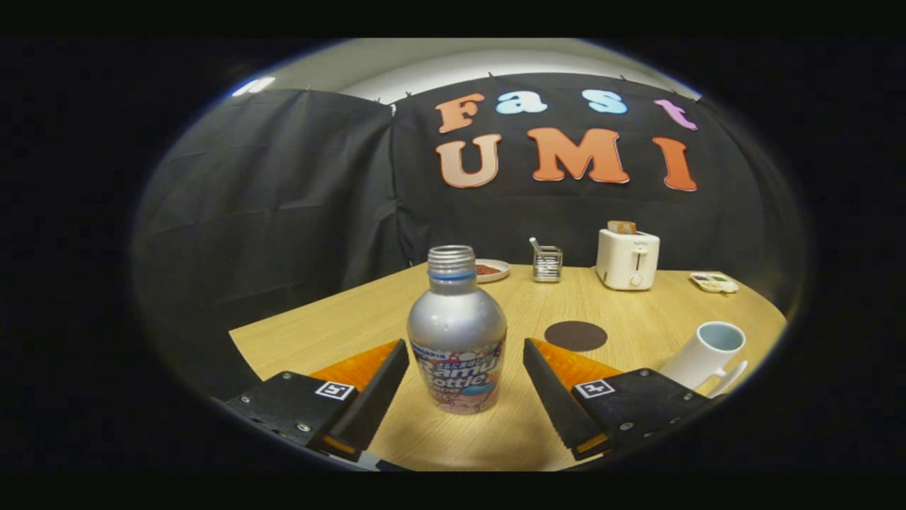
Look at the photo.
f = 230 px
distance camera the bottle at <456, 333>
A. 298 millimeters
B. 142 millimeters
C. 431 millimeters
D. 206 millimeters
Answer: B
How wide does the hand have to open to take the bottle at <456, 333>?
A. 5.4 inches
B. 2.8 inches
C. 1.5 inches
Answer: B
